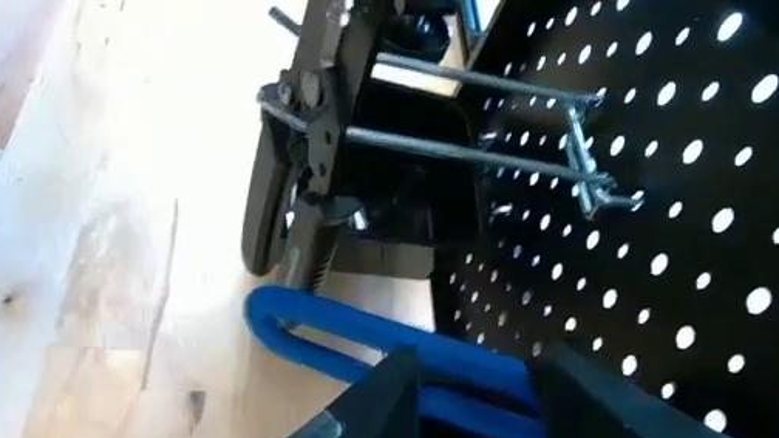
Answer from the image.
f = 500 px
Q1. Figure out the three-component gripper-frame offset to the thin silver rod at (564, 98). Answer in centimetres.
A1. right 4.3, up 5.4 and forward 12.1

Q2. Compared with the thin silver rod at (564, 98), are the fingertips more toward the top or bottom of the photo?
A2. bottom

